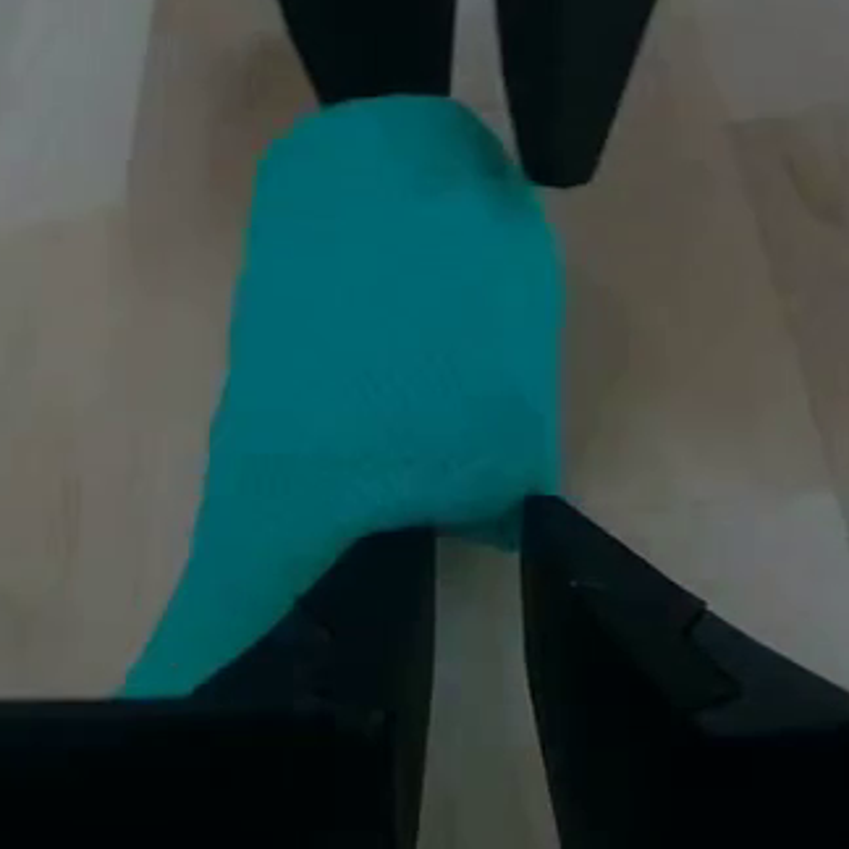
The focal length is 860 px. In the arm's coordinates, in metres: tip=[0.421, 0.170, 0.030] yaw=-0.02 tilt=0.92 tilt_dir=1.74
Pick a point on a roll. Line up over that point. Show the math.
Roll: pixel (391, 305)
Where the gripper would land: (466, 531)
Offset right in the picture ≈ -0.005 m
Offset up in the picture ≈ 0.025 m
Picture right, in the arm's axes = (cos(yaw), sin(yaw)) = (cos(-0.02), sin(-0.02)) = (1.000, -0.020)
Picture up, in the arm's axes = (-sin(yaw), cos(yaw)) = (0.020, 1.000)
Move = offset right × picture right + offset up × picture up = -0.005 × (1.000, -0.020) + 0.025 × (0.020, 1.000) = (-0.005, 0.025) m
Target = tip + move = (0.421, 0.170) + (-0.005, 0.025) = (0.416, 0.195) m
Distance to move = √((-0.005)² + 0.025²) = 0.025 m
Lined up to begin with (within 0.02 m)? 0.025 ≥ 0.02, so no
